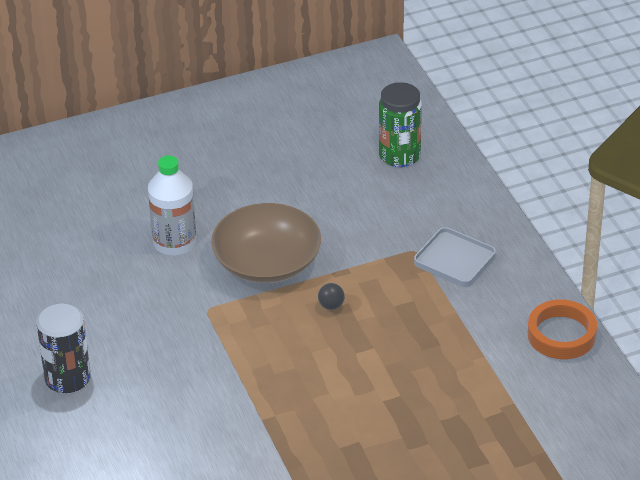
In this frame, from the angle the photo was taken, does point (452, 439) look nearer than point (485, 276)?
Yes

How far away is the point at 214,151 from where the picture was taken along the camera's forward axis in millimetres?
3518

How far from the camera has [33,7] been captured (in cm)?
342.2

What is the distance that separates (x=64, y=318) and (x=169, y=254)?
1.025 ft

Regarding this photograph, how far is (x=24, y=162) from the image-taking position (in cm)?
350.5

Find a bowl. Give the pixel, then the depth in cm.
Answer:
(266, 242), 335.0 cm

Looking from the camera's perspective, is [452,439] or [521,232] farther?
[521,232]

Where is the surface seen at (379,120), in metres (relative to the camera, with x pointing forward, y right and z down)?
(3.444, 0.093, -0.187)

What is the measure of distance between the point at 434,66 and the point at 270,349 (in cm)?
198.7

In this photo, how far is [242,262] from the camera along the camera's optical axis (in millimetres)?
3317

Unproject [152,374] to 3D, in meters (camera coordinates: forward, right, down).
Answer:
(3.154, -0.240, 0.193)

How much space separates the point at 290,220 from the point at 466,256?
27.4cm

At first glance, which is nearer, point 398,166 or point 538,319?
point 538,319

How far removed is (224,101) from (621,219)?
1.334 meters

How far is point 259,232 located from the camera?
3359 mm

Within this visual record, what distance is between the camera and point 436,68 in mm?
5058

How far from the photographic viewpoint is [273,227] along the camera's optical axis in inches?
132.33

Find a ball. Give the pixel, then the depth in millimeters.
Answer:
(331, 296), 3217 millimeters

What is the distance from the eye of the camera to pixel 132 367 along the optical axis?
316.5 cm
